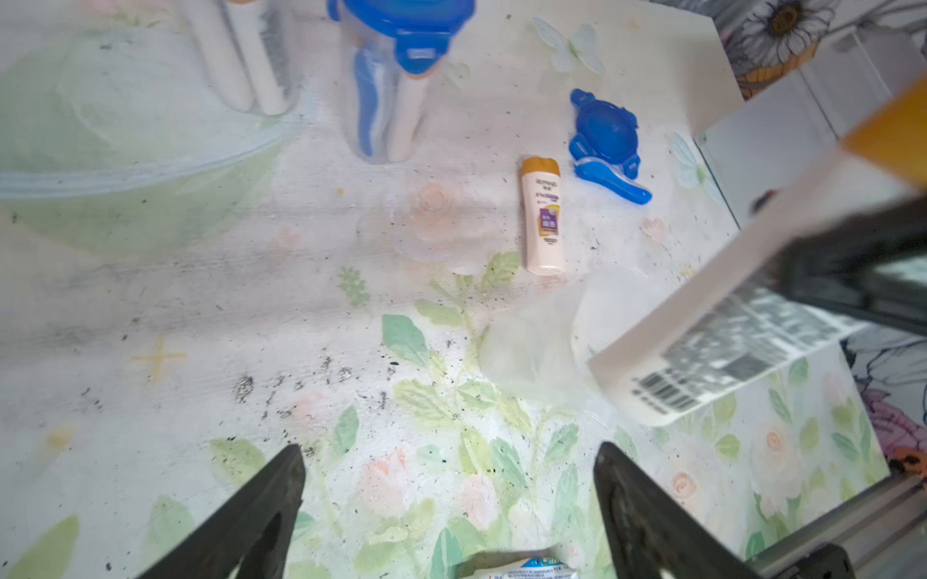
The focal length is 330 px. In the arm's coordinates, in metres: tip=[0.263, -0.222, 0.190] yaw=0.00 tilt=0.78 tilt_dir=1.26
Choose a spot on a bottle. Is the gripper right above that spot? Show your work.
Bottle: pixel (542, 186)
Spot straight below the gripper: (389, 406)
Gap right in the picture ~ 0.147 m
Gap up in the picture ~ 0.201 m
Picture right, in the arm's axes = (cos(yaw), sin(yaw)) = (cos(0.00), sin(0.00)) = (1.000, 0.000)
Picture up, in the arm's axes = (-sin(yaw), cos(yaw)) = (0.000, 1.000)
Move = gap right * picture right + gap up * picture up = 0.147 * (1.000, 0.000) + 0.201 * (0.000, 1.000) = (0.147, 0.201) m
Goal = tip + move = (0.263, -0.222) + (0.147, 0.201) = (0.410, -0.021) m
Distance to move = sqrt(0.147**2 + 0.201**2) = 0.249 m
Lined up (within 0.02 m)? 0.249 >= 0.02, so no
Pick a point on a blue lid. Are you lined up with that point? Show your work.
Blue lid: pixel (423, 22)
Spot straight below the gripper: (389, 406)
Gap right in the picture ~ -0.005 m, ignoring height (the point only appears right of the landing spot because of the viewpoint)
Gap up in the picture ~ 0.203 m
Picture right, in the arm's axes = (cos(yaw), sin(yaw)) = (cos(0.00), sin(0.00)) = (1.000, 0.000)
Picture up, in the arm's axes = (-sin(yaw), cos(yaw)) = (0.000, 1.000)
Move = gap right * picture right + gap up * picture up = -0.005 * (1.000, 0.000) + 0.203 * (0.000, 1.000) = (-0.005, 0.203) m
Goal = tip + move = (0.263, -0.222) + (-0.005, 0.203) = (0.258, -0.019) m
Distance to move = sqrt((-0.005)**2 + 0.203**2) = 0.203 m
Lined up (within 0.02 m)? 0.203 >= 0.02, so no
